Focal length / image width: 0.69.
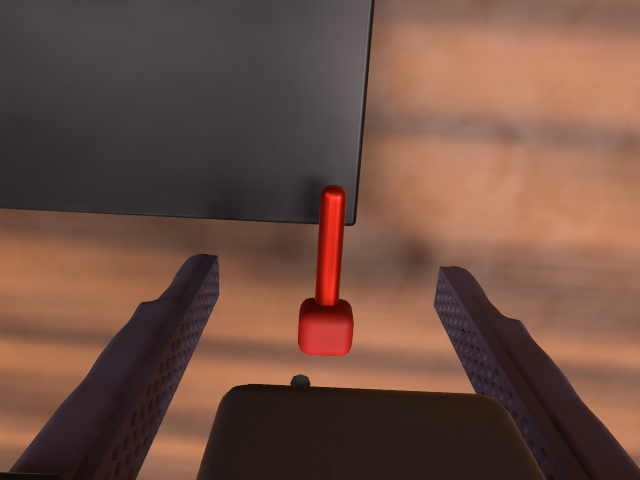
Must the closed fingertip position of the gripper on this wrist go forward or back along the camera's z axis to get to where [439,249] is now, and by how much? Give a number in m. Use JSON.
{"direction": "forward", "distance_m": 0.020}

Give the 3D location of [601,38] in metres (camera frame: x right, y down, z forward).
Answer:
(0.100, -0.072, 0.159)

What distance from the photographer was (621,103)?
0.167m

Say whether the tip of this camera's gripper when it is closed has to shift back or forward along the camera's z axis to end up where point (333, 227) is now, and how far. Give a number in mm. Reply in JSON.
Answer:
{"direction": "back", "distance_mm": 29}

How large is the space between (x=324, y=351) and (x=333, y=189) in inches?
2.06

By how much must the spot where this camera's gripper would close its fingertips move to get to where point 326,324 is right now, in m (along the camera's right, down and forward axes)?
(-0.001, 0.012, -0.026)

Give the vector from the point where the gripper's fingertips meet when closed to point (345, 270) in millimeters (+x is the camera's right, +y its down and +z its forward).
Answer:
(8, -2, 23)

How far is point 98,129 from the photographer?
0.153 metres

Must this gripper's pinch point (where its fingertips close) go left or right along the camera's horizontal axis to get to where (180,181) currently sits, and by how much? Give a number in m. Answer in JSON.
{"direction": "left", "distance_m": 0.053}

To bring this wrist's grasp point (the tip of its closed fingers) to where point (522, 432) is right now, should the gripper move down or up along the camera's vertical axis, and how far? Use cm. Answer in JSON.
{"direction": "down", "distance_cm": 2.6}

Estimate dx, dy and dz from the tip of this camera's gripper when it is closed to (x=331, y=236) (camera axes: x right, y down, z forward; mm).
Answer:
(1, -16, -28)

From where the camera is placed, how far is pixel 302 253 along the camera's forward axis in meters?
0.188

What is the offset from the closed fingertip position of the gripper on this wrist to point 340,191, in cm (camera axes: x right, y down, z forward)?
(0.3, -3.0, -3.2)

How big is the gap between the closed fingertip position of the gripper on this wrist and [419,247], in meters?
0.045

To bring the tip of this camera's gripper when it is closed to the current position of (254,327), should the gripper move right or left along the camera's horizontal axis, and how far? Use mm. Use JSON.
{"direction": "left", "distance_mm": 32}

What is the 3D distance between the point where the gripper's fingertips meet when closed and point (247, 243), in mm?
41

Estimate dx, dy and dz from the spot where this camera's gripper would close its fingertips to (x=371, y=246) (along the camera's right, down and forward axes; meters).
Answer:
(0.018, -0.013, 0.019)

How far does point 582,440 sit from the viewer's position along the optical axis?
86 millimetres
